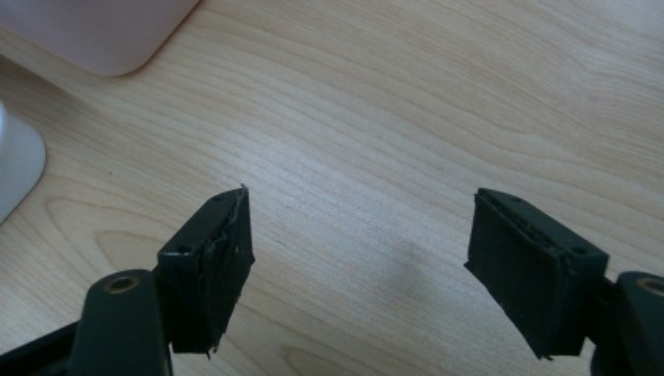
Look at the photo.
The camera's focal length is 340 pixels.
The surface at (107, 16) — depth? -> 13.2 cm.
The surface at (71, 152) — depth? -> 14.7 cm.
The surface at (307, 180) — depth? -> 14.5 cm.
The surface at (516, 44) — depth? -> 16.7 cm.
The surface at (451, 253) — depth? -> 13.6 cm.
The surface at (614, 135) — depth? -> 15.3 cm.
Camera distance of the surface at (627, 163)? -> 14.9 cm.
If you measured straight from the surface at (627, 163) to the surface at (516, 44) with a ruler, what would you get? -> 7.4 cm.
